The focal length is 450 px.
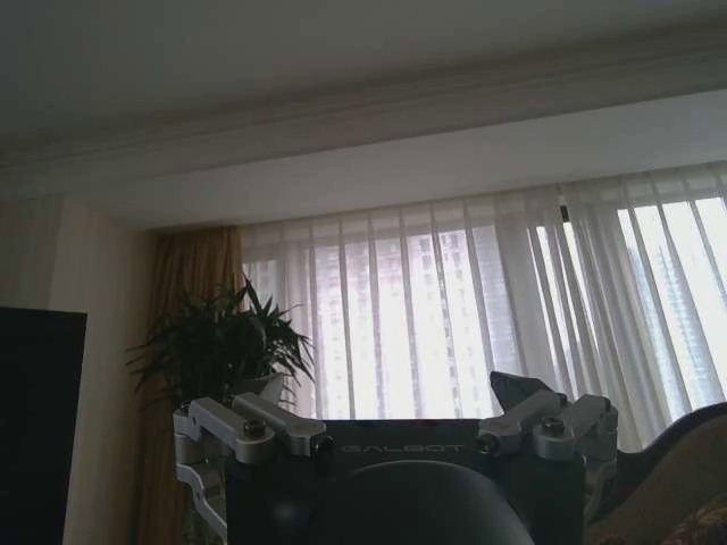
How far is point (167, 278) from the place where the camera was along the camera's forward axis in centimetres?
268.2

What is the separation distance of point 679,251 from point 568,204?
0.639 metres

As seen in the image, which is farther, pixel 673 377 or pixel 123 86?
pixel 673 377

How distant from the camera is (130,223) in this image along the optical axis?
2474mm

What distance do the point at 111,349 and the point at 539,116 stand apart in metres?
2.319

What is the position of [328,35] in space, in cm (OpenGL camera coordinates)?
(-13.6, 88.5, -162.5)

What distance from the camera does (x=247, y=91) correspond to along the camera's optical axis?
1877 mm

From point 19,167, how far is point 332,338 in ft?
5.819

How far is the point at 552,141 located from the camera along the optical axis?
6.569 feet

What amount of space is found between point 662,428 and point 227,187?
246.0 centimetres

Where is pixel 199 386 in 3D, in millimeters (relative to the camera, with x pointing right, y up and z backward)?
(-664, -432, -1776)

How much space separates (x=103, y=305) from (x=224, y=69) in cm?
135.4

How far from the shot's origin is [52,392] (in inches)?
67.43

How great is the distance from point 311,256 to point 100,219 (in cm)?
115.2

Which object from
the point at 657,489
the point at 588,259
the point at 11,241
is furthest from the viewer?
the point at 588,259

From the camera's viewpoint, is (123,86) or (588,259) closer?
(123,86)

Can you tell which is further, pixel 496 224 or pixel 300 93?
pixel 496 224

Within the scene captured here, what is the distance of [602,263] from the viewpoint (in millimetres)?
2514

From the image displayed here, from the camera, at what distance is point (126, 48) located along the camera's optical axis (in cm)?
159.9

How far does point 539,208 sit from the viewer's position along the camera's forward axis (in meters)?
2.643

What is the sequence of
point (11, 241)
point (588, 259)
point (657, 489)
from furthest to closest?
1. point (588, 259)
2. point (11, 241)
3. point (657, 489)

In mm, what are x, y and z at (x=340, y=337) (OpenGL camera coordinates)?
(-150, -345, -2591)

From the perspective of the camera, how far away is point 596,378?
2.334 meters
